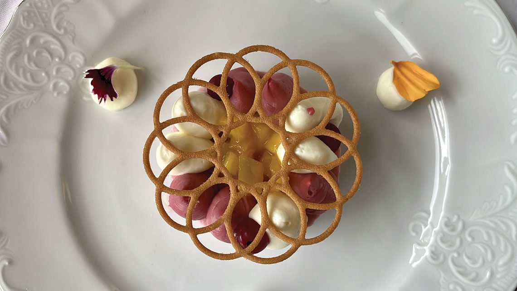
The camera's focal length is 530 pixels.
<question>What does the white cream quenelle @ column 310, row 153 measure lengthwise? [centimeters] Just the number.</question>
<answer>2.6</answer>
<question>Before I do anything, I need to know how wide the lattice tuile dome is. [centimeters] Just the number.</question>
<answer>9.1</answer>
<question>What's the actual width across the white cream quenelle @ column 310, row 153? [centimeters] Just the number.</question>
<answer>1.6</answer>
<question>For my lab report, what is the width of the dessert @ column 251, row 155? [centimeters] Just the number.</question>
<answer>9.4</answer>
